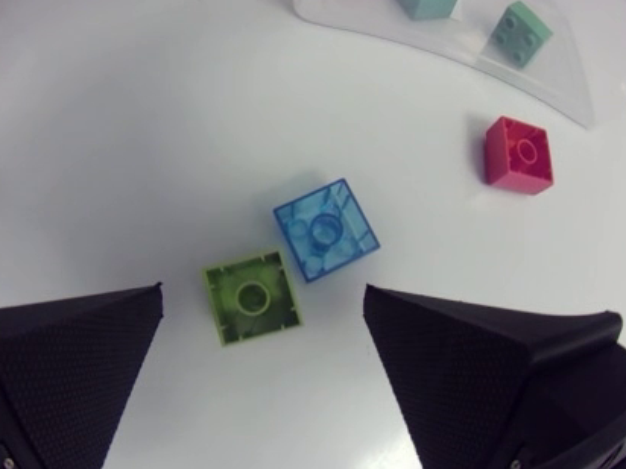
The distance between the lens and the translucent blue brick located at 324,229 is 13.3 centimetres.
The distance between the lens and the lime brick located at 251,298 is 12.9 centimetres.
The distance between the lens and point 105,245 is 14.7 centimetres.
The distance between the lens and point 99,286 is 14.2 centimetres.
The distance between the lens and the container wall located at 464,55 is 17.4 centimetres.
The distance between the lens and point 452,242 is 15.7 centimetres.
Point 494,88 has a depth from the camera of 17.8 centimetres.
